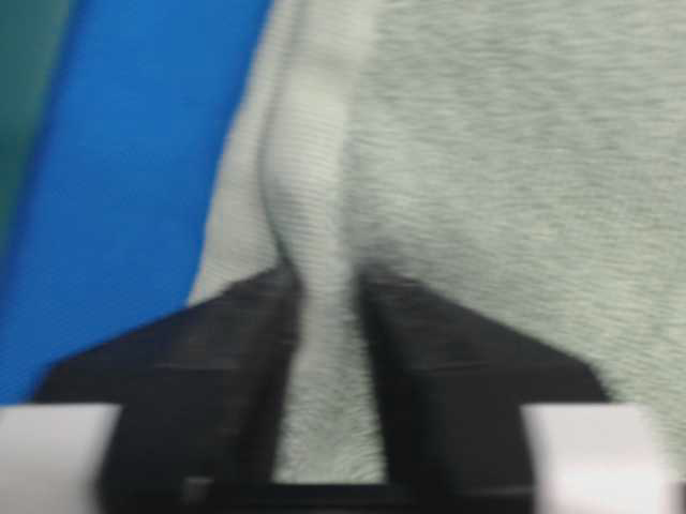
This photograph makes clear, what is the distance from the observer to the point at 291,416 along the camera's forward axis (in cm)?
13.5

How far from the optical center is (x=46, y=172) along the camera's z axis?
13.7cm

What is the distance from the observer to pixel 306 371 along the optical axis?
138mm

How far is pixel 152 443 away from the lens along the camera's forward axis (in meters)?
0.063

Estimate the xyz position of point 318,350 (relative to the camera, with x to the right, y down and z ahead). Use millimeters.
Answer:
(-2, 20, 137)

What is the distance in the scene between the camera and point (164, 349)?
0.080m

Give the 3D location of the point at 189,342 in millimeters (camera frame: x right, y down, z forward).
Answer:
(-17, 11, 83)

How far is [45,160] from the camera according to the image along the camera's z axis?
0.136 m

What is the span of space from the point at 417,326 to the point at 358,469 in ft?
0.188

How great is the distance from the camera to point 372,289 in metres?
0.131

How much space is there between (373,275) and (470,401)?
2.72 inches

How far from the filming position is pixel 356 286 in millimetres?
137

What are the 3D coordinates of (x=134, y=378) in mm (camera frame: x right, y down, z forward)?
(-21, 13, 72)

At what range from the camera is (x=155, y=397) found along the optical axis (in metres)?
0.069

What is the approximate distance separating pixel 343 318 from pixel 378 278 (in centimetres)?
1.1
